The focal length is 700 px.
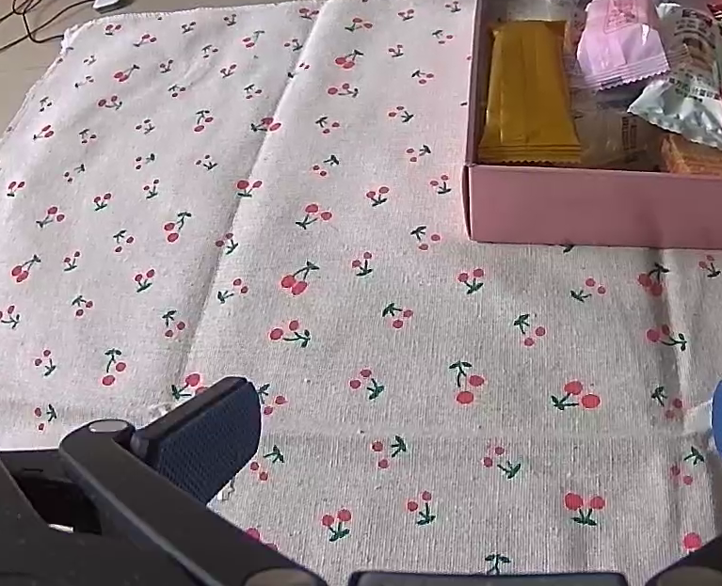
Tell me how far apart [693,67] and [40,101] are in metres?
0.39

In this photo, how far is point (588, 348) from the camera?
0.844 ft

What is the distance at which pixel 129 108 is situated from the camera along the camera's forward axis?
1.301 ft

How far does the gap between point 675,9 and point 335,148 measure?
20.2 centimetres

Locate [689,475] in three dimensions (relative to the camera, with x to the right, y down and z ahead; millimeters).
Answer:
(111, 66, 220)

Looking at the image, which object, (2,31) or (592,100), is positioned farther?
(2,31)

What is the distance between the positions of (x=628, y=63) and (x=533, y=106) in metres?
0.05

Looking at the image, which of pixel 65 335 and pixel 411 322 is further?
pixel 65 335

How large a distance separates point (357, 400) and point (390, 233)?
8.1 cm

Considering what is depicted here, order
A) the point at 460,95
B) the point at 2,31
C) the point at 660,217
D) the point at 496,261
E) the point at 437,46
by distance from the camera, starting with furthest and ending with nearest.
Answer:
the point at 2,31, the point at 437,46, the point at 460,95, the point at 496,261, the point at 660,217

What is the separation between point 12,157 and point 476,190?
288 mm

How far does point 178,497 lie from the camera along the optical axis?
82 mm

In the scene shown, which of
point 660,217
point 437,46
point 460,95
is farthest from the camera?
point 437,46

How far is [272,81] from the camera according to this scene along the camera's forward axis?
39.0 cm

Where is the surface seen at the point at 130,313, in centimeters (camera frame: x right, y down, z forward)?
(-10.4, 1.1, 30.5)

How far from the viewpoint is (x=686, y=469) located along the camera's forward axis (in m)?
0.22

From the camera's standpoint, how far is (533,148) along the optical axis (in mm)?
271

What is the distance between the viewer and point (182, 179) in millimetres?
352

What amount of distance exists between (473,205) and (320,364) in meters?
0.09

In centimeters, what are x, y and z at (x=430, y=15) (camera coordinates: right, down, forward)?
(4.0, -17.1, 40.8)

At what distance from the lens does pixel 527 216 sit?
278mm

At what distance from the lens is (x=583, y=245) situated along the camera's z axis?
286 millimetres

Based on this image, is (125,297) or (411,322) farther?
(125,297)
